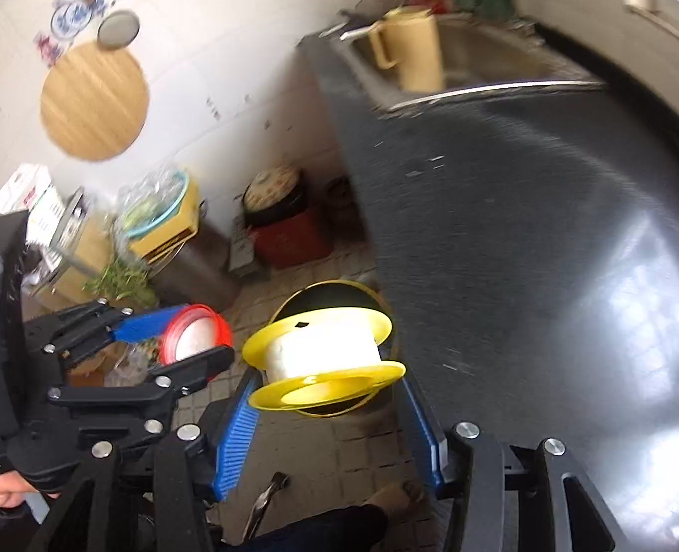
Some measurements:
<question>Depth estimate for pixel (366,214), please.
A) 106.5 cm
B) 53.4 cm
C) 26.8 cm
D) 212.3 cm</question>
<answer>C)</answer>
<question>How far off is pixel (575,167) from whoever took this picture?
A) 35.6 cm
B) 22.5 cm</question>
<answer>B)</answer>
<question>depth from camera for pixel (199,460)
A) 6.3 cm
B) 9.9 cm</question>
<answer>A)</answer>
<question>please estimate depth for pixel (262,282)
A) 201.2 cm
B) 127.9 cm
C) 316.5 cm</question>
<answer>B)</answer>
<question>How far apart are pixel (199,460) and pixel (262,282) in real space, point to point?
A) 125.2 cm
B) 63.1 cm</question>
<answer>A)</answer>
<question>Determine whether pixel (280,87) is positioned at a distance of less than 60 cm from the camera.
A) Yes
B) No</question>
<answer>B)</answer>
